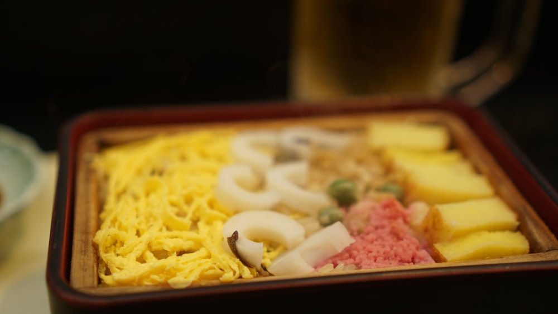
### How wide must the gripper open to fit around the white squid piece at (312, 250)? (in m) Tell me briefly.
Roughly 0.010 metres.

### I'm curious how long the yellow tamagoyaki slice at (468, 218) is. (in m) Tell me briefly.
0.036 metres, roughly.

